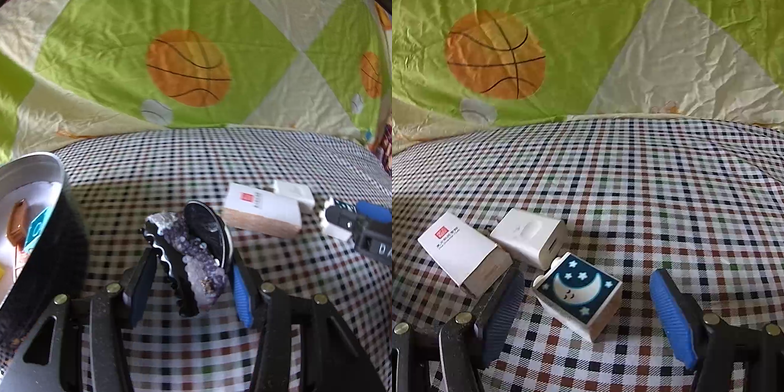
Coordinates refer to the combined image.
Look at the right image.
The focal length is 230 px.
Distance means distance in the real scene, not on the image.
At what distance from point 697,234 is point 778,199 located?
126 mm

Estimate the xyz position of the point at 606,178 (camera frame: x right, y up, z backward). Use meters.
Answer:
(0.019, 0.017, -0.231)

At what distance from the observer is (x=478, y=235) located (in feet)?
0.492

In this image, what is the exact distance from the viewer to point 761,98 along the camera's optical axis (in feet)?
0.873

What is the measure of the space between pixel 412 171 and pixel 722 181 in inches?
17.63

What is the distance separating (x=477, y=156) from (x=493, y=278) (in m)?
0.215

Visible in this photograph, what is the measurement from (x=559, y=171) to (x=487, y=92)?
196 millimetres

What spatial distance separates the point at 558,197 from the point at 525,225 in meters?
0.058

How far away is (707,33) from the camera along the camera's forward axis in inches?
8.91

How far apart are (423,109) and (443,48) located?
136 mm

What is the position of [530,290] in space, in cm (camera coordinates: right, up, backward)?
(-4.0, -6.4, -14.3)

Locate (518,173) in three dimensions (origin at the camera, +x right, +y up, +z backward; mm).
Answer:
(-79, 26, -253)

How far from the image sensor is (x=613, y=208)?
196 mm

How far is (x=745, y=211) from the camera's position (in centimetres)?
18.1

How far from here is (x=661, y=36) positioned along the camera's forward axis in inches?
9.63

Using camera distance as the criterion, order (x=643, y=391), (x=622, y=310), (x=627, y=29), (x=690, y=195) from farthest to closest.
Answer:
(x=627, y=29) > (x=690, y=195) > (x=622, y=310) > (x=643, y=391)

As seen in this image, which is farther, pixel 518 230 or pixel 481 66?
pixel 481 66

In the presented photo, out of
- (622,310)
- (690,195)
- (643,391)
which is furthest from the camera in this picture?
(690,195)

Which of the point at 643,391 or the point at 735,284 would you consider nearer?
the point at 643,391

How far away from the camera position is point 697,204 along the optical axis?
0.636 ft

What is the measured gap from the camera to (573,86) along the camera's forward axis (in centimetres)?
31.0

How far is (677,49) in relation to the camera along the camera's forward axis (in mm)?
254

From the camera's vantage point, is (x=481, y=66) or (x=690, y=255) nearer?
(x=690, y=255)
